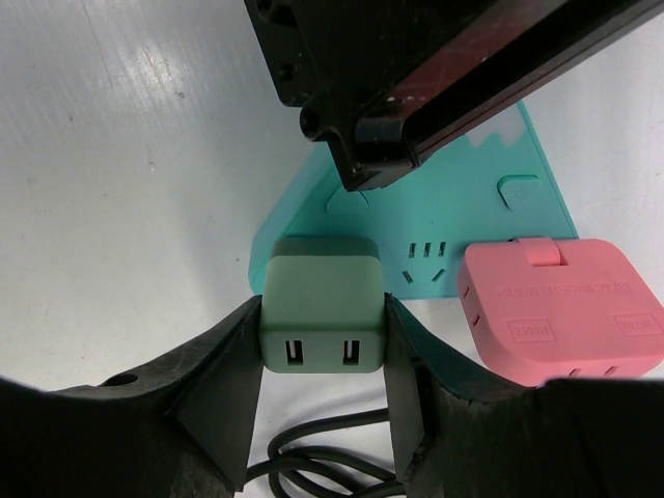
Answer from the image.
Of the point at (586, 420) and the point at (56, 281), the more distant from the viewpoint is the point at (56, 281).
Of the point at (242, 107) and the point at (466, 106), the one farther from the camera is the point at (242, 107).
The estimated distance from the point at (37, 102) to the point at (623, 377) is 24 centimetres.
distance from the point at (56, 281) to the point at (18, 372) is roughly 7 centimetres
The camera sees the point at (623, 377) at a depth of 13 centimetres.
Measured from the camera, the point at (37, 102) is 17 centimetres away.
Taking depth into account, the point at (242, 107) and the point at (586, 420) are 17 centimetres apart.
